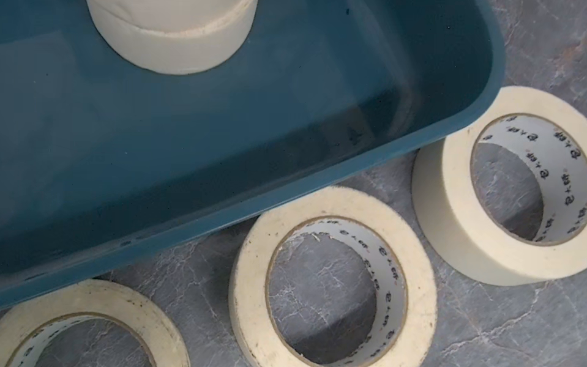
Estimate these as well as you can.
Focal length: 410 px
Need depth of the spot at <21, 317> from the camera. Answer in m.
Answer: Maybe 0.179 meters.
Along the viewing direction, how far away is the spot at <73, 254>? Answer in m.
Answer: It's about 0.223 meters away.
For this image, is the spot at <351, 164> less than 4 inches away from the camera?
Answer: No
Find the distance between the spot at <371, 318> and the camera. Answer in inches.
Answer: I'd say 10.3 inches.
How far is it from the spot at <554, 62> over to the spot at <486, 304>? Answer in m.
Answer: Around 0.188 meters, point to point.
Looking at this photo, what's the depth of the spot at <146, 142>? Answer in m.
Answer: Maybe 0.258 meters.
